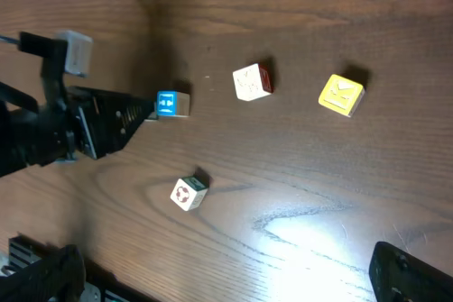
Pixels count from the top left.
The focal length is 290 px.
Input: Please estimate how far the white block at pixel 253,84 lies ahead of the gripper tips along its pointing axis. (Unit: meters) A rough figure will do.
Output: 0.24 meters
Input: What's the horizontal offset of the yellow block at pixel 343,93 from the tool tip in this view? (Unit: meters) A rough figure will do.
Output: 0.11 meters to the right
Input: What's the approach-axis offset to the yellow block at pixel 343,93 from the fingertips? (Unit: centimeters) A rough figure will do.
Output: 20 centimeters
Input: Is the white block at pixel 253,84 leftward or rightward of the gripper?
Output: right
